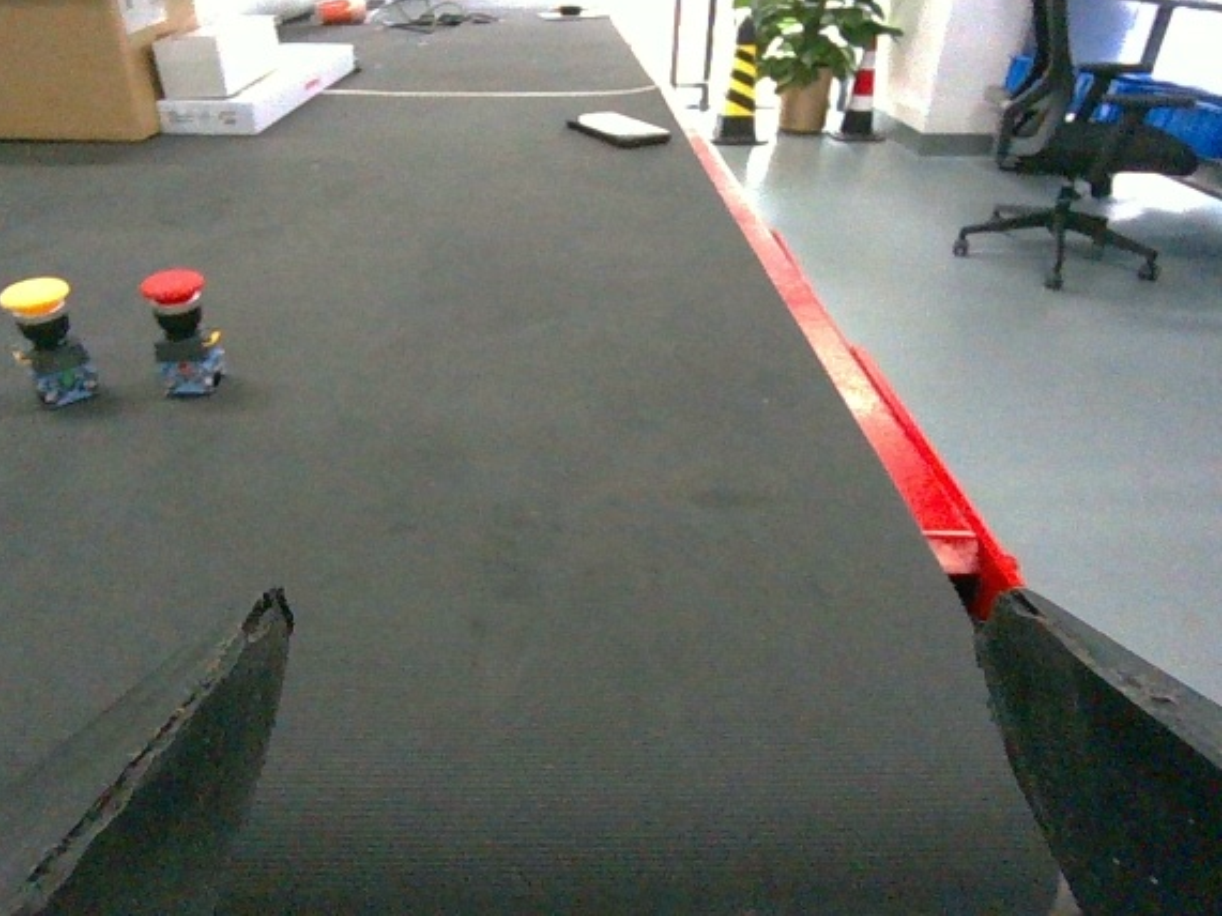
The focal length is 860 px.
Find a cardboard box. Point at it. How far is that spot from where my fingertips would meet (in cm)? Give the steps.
Where the fingertips would meet: at (625, 613), depth ~ 10.1 cm
Cardboard box: at (210, 60), depth ~ 120.0 cm
Ahead = object depth - fingertip depth = 120.0 - 10.1 = 109.9 cm
Right of the fingertips ~ -48.4 cm
Down from the fingertips ~ -52.8 cm
Straight-line distance = sqrt(ahead**2 + right**2 + down**2) = sqrt(109.9**2 + (-48.4)**2 + (-52.8)**2) = 131.2 cm
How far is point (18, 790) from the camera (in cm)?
6.6
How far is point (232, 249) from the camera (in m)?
0.839
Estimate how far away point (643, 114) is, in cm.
135.0
